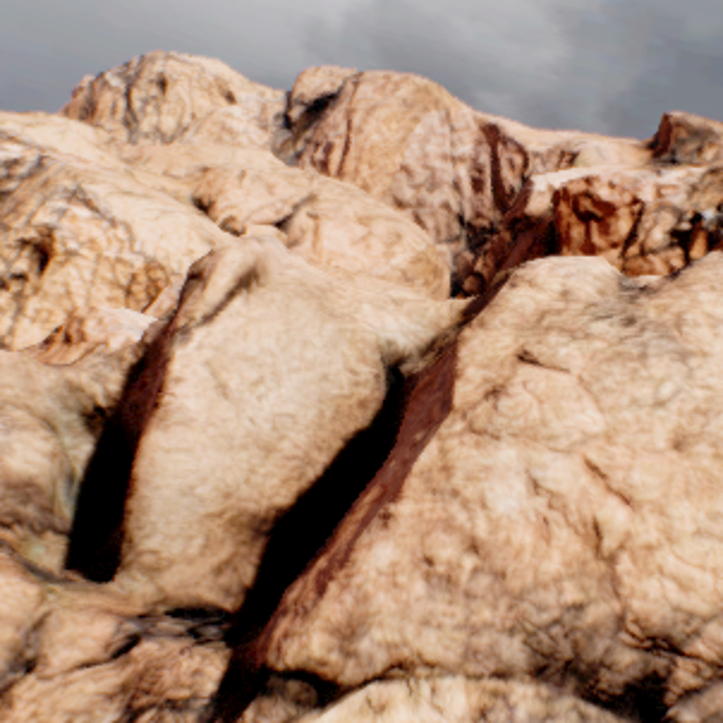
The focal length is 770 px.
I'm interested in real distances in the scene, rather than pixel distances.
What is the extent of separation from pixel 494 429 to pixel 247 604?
105 inches

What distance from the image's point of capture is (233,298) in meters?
6.11

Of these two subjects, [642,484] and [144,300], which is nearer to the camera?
[642,484]

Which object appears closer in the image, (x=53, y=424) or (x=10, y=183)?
(x=53, y=424)

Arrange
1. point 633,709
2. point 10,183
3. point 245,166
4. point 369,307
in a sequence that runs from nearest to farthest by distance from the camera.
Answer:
1. point 633,709
2. point 369,307
3. point 10,183
4. point 245,166

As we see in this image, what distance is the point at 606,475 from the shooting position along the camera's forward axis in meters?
3.16

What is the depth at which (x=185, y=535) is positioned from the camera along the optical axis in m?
5.51

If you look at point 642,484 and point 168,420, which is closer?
point 642,484

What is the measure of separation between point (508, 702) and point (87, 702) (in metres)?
2.31

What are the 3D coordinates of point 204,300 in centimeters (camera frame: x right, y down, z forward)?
(-110, -47, 601)

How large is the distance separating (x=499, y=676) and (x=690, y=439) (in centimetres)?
125

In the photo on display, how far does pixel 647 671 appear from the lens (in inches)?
111

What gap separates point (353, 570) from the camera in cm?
344

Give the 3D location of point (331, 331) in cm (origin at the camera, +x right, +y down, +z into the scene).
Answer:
(-20, -26, 648)

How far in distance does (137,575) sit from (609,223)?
61.1 meters

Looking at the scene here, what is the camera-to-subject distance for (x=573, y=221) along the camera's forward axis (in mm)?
64060

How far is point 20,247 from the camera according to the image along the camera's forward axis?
46590 millimetres

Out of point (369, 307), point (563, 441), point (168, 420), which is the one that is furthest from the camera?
point (369, 307)

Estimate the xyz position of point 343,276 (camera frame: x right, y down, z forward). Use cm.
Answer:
(-89, -619, 5603)

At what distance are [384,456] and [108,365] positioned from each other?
10.6ft

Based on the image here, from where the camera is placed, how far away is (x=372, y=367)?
647 cm

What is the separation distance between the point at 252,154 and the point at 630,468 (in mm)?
74141

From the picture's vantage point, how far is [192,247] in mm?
49026
